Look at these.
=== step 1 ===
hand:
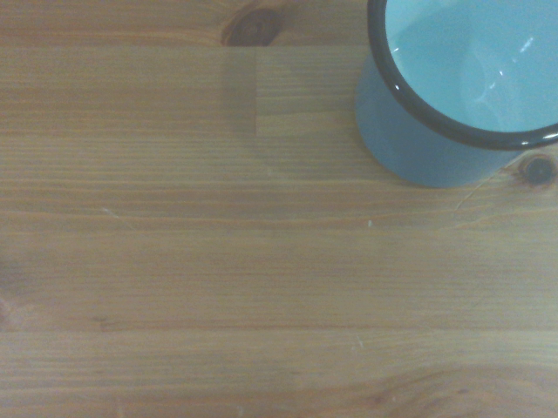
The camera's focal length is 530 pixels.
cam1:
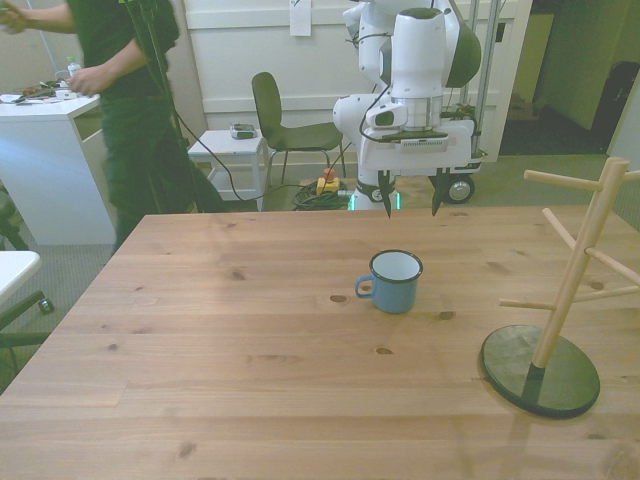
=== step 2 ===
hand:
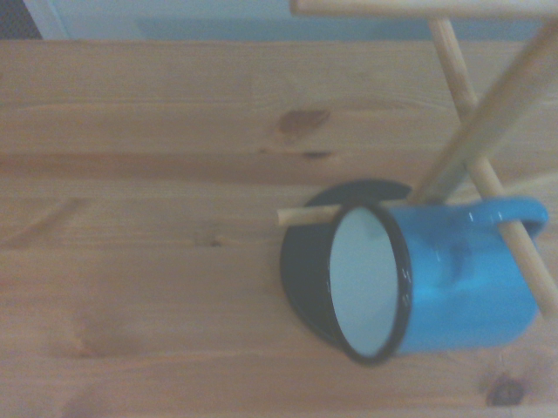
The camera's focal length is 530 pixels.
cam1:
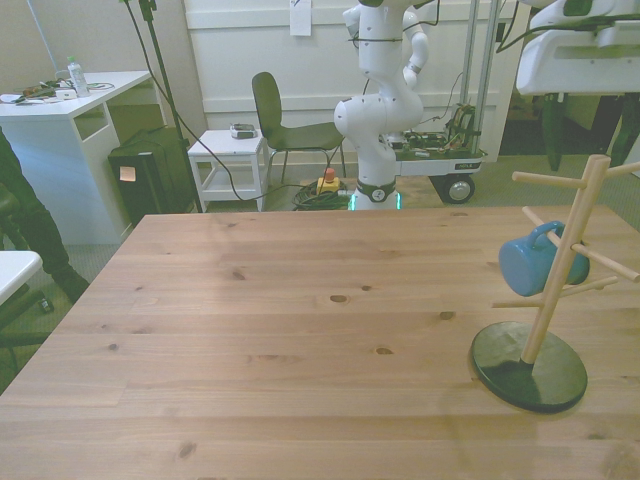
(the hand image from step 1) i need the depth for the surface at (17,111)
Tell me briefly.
Depth: 10.2 inches.

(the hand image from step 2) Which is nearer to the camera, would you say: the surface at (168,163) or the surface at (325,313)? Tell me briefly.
The surface at (325,313) is closer to the camera.

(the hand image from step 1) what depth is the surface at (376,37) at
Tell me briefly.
Approximately 7.3 inches.

